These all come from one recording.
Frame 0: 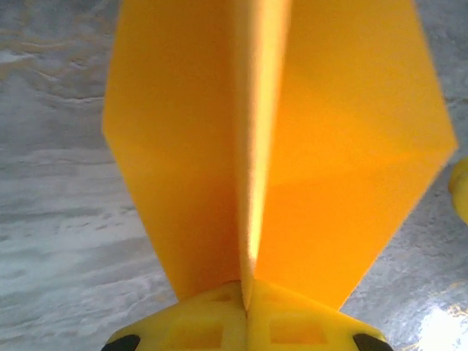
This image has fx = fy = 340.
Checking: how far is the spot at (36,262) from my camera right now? 0.109 metres
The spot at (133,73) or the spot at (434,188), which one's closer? The spot at (133,73)
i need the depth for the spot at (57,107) 0.103 metres
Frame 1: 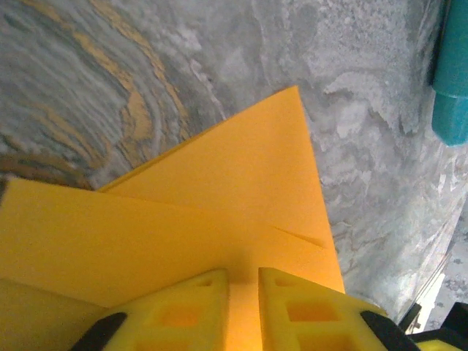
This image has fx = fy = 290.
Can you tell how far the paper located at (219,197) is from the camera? 0.078 metres
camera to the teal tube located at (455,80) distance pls 0.156 metres
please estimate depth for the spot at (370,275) 0.214 metres
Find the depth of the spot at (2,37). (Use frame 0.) 0.095 metres
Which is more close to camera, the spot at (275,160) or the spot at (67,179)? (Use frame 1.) The spot at (67,179)
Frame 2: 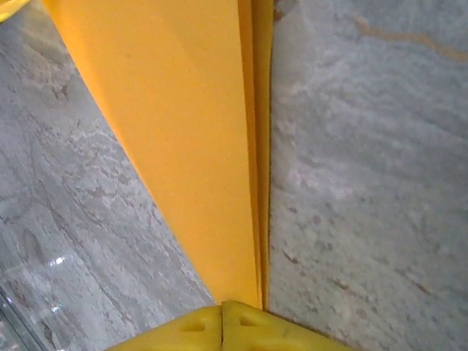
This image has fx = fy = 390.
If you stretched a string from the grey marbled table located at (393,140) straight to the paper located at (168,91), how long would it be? 0.051 metres
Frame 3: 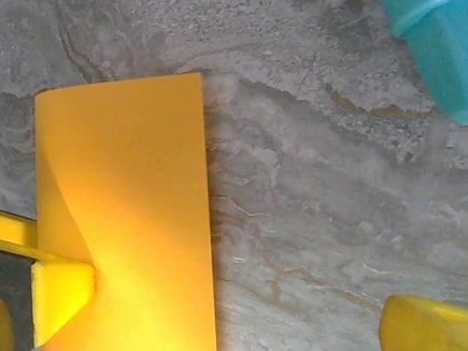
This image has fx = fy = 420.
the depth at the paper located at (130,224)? 0.203 metres
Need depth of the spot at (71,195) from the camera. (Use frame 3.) 0.211 metres
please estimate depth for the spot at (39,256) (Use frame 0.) 0.109 metres
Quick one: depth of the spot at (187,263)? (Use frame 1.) 0.078 metres
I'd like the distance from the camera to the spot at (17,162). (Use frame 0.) 0.102 metres
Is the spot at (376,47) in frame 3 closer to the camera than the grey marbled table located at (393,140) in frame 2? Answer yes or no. No
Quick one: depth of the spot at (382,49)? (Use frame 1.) 0.119 metres
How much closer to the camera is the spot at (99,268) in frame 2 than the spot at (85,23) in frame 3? 0.112 metres
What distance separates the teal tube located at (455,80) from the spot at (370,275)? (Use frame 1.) 0.141 metres
